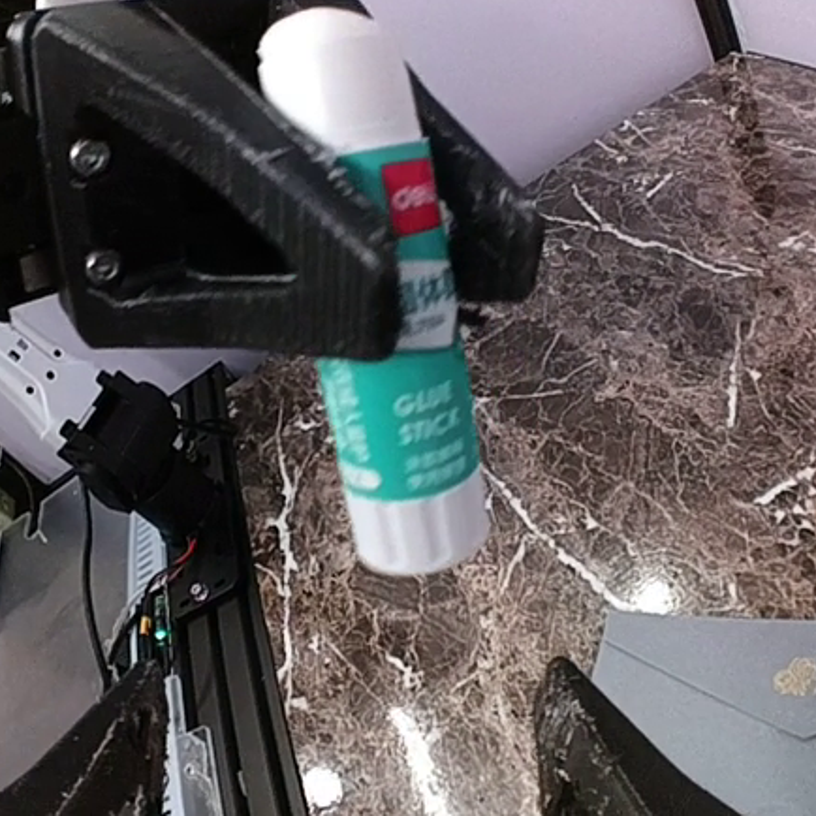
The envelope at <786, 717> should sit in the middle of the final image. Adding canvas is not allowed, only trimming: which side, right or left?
left

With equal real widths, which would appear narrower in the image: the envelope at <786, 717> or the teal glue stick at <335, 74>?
the envelope

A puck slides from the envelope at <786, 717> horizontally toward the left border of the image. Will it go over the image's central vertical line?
yes

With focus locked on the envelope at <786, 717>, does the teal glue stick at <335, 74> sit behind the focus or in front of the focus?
in front of the focus

